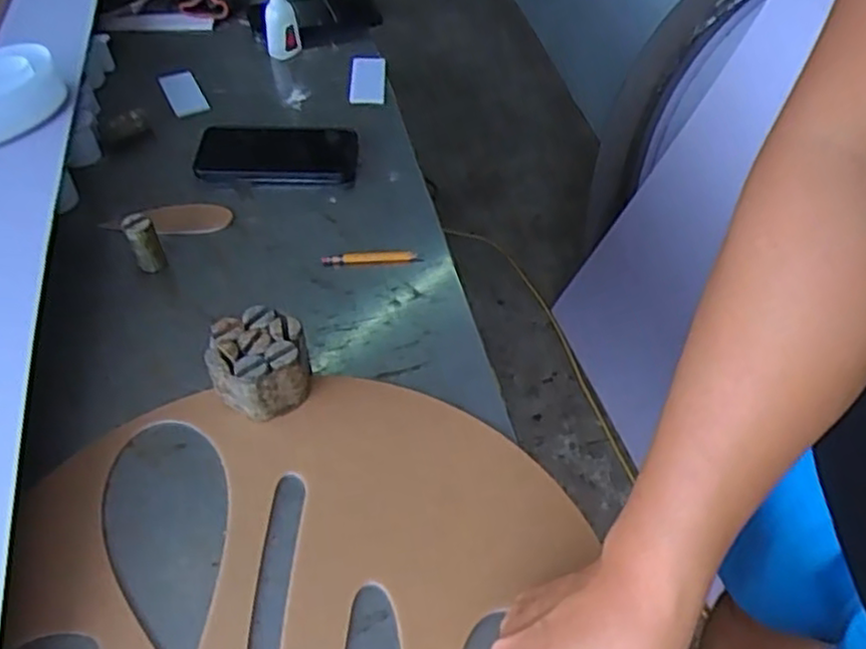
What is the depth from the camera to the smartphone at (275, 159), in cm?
75.3
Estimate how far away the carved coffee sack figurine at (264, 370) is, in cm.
56.2
